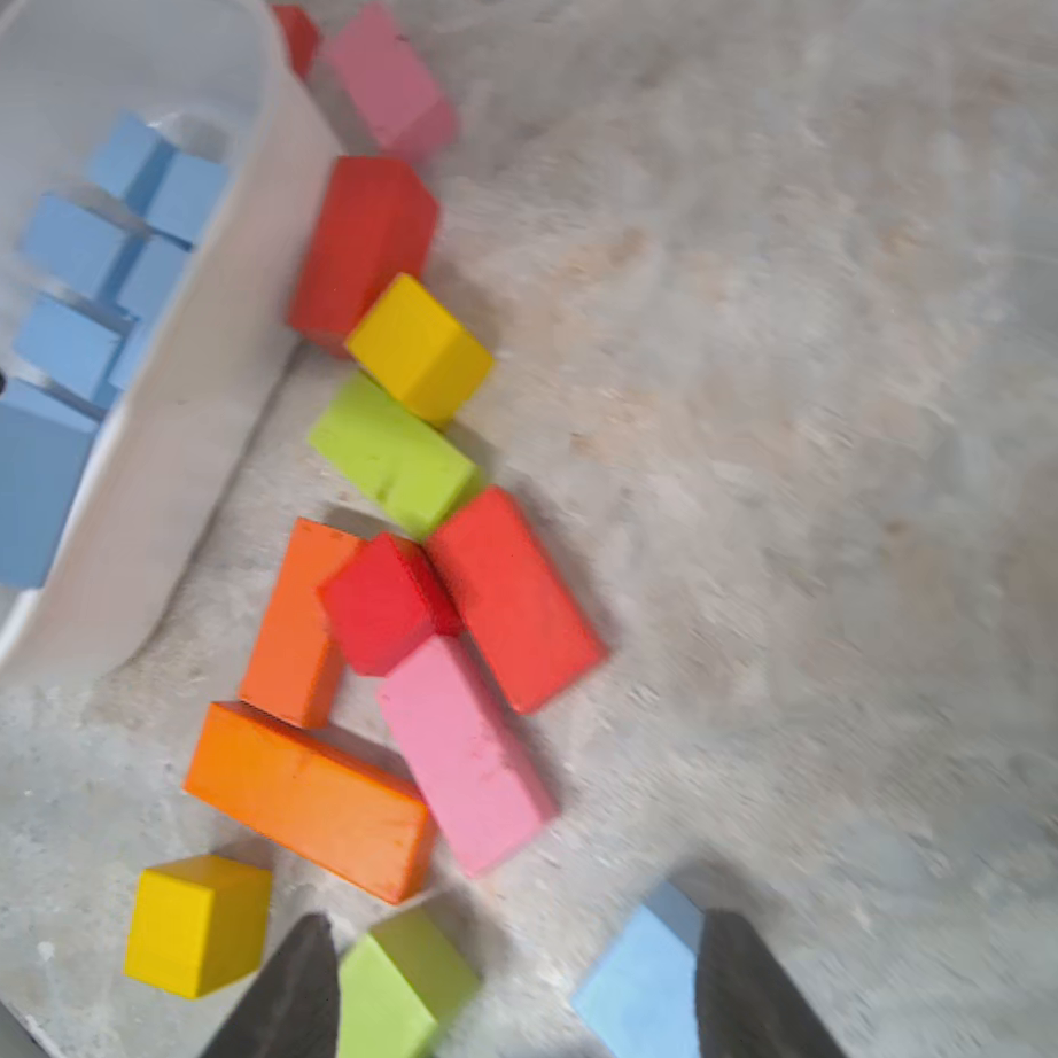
To grasp the green block near (378,443), the gripper must open about 3 centimeters.
The yellow block near (424,357) is at a depth of 24 centimeters.
The yellow block near (424,357) is roughly 4 centimeters across.
The z-distance from the camera to the green block near (378,443) is 26 centimeters.
